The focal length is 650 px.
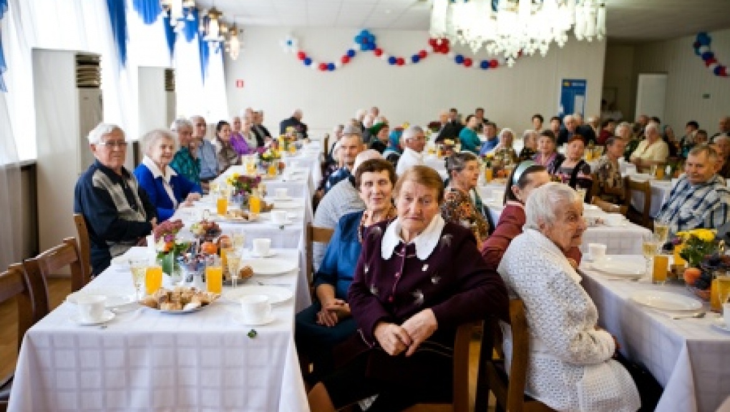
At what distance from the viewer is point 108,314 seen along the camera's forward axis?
2.19m

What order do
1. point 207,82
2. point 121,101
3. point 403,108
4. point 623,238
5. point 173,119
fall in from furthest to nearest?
point 403,108 → point 207,82 → point 173,119 → point 121,101 → point 623,238

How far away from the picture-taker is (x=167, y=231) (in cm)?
268

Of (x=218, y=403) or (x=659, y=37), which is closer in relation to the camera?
(x=218, y=403)

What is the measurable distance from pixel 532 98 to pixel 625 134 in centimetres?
655

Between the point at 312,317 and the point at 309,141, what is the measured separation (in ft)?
29.4

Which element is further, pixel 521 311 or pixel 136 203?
pixel 136 203

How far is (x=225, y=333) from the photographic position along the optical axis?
208 cm

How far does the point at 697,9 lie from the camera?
10.6 meters

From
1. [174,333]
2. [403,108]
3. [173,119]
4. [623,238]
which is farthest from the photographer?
[403,108]

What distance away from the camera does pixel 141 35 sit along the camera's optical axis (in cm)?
873

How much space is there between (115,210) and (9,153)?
1.58 metres

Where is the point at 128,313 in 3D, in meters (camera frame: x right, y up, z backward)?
(-0.81, -0.37, -2.23)

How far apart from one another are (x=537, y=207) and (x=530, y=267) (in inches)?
10.3

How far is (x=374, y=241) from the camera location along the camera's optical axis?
102 inches

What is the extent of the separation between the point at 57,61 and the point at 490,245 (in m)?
4.18

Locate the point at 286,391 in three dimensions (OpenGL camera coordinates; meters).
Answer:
(-0.25, -0.60, -2.08)

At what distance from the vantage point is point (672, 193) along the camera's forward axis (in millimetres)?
4680

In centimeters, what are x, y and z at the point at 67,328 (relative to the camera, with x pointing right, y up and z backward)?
(-96, -39, -208)

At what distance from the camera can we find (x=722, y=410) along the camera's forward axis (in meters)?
2.16

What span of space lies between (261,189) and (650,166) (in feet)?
17.9

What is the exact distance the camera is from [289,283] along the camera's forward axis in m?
2.64

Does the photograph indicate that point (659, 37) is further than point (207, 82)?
Yes
